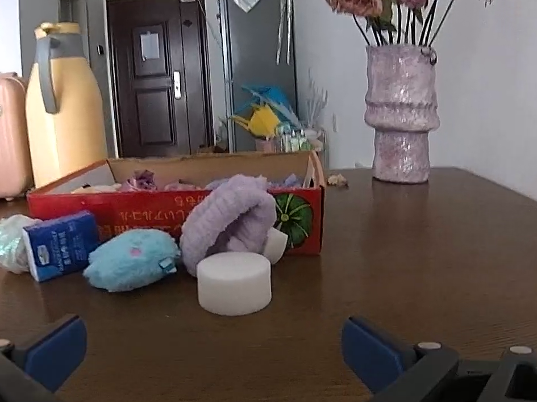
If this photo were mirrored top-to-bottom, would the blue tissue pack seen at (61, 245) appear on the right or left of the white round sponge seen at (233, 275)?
left
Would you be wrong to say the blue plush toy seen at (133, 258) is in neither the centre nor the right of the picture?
no
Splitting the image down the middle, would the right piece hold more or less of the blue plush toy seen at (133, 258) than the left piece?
less
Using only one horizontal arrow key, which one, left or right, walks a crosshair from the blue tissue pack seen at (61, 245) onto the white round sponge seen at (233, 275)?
right
